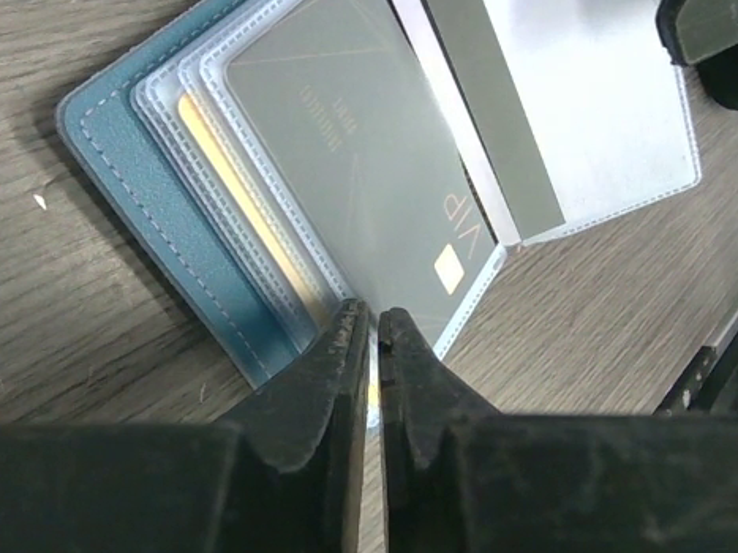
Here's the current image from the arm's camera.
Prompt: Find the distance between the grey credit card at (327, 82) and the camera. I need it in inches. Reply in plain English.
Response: Approximately 5.5 in.

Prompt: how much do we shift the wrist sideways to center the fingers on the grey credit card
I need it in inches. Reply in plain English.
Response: About 0.3 in left.

